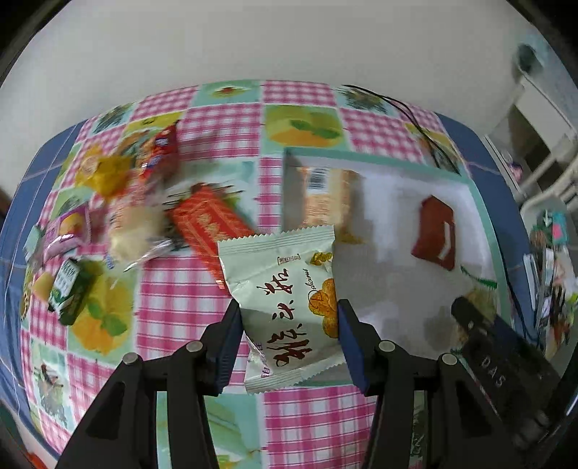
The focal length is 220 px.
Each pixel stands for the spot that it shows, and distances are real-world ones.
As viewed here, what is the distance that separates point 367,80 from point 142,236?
472mm

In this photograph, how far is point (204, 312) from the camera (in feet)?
0.612

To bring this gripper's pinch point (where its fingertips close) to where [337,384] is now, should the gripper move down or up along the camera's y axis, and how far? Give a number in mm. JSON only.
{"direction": "down", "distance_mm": 70}

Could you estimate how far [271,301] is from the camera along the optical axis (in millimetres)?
112

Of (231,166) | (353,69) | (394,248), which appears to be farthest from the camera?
(353,69)

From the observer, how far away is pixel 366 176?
254mm

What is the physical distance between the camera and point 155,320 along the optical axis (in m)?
0.178

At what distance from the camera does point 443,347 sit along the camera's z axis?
0.595ft

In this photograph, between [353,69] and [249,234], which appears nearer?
[249,234]

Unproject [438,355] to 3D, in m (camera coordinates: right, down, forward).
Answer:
(0.163, 0.117, 0.178)

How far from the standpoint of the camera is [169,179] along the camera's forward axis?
0.239 metres

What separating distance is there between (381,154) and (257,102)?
0.209 metres

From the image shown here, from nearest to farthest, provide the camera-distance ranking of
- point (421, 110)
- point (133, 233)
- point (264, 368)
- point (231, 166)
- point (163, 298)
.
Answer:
point (264, 368), point (133, 233), point (163, 298), point (231, 166), point (421, 110)

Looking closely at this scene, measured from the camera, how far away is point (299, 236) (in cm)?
12.2

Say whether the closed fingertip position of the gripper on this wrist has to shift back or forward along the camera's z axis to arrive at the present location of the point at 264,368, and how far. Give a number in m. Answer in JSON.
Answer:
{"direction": "back", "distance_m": 0.019}

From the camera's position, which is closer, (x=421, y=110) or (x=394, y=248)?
(x=394, y=248)

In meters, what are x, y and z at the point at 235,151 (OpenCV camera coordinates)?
(-0.066, -0.122, 0.256)

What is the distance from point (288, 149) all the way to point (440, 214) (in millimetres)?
192

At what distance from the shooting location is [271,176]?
24.9 cm

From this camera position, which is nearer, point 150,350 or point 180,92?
point 150,350

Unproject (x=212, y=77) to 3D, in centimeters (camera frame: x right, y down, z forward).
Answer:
(-14.4, -32.6, 31.5)

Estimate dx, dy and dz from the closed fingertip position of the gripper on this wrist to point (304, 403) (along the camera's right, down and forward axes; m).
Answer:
(0.015, 0.103, 0.030)

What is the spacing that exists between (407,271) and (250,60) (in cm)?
42.6

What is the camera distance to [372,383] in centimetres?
6.4

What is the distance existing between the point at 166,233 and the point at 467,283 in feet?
1.188

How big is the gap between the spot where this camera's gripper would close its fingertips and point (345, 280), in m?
0.092

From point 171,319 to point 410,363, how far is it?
194mm
